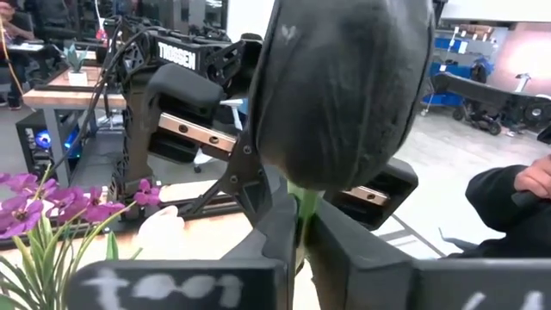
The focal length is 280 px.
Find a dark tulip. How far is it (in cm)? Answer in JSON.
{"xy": [345, 86], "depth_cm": 7.0}
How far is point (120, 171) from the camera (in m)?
0.601
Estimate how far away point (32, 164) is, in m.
2.170
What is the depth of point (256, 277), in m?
0.035
